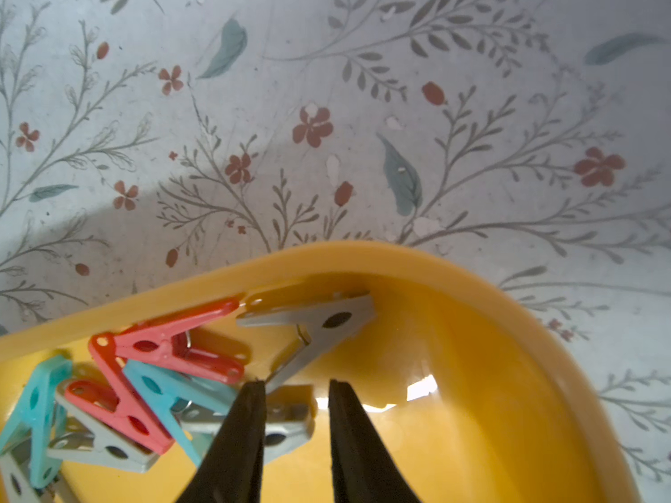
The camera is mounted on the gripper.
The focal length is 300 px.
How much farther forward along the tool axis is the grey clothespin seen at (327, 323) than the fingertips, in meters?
The grey clothespin seen at (327, 323) is 0.029 m ahead.
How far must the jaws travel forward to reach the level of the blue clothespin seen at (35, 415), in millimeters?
Still 26 mm.
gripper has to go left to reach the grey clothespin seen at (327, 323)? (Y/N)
N
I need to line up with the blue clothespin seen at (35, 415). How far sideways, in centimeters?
12.3 cm to the left, more or less.
